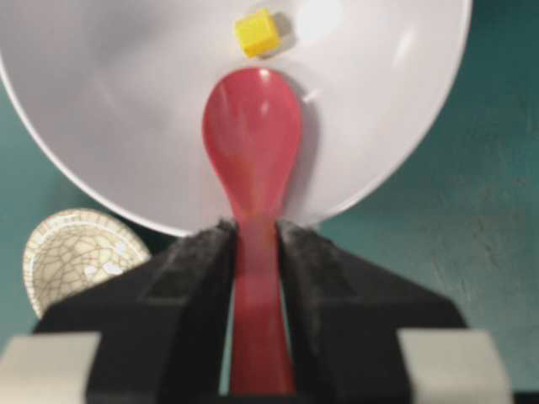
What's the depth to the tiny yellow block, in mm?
Roughly 197 mm.
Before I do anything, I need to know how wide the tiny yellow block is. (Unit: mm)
About 14 mm.
